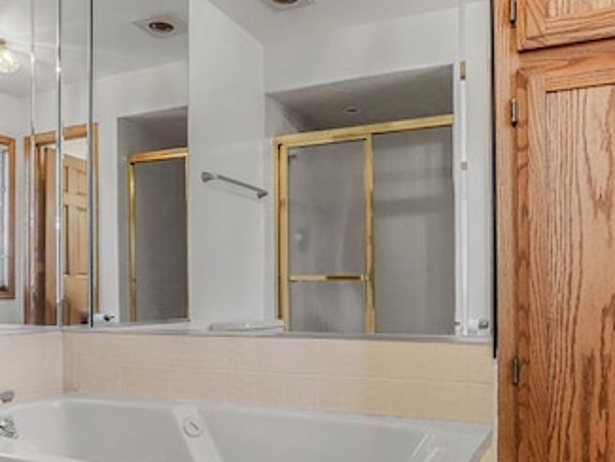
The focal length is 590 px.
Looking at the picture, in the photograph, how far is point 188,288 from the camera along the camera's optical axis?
248 cm

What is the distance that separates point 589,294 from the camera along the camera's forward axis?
1283 mm

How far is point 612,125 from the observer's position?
4.26ft

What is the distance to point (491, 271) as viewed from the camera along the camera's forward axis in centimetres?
175

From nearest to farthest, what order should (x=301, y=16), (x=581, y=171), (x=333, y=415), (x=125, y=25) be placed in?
(x=581, y=171) < (x=333, y=415) < (x=301, y=16) < (x=125, y=25)

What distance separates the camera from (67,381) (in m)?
2.49

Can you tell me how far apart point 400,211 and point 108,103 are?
144cm

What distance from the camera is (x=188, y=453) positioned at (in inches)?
80.2

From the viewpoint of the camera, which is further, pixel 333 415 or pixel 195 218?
pixel 195 218

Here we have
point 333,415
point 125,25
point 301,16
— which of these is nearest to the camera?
point 333,415

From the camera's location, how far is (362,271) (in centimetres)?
208

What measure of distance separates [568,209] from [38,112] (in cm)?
218

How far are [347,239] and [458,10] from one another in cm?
84

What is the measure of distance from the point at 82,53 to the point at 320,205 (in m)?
1.33

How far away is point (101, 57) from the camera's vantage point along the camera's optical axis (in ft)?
8.88

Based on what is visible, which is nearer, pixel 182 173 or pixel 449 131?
pixel 449 131

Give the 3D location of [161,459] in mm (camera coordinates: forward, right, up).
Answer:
(2079, -529, -830)

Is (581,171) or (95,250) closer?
(581,171)

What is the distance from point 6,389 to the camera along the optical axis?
2.26 m

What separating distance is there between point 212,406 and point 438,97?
1.33 meters

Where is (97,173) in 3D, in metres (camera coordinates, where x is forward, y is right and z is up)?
(2.67, -0.93, 0.25)

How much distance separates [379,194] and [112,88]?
53.3 inches

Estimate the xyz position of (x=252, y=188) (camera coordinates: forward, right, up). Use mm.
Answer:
(2360, -216, 160)
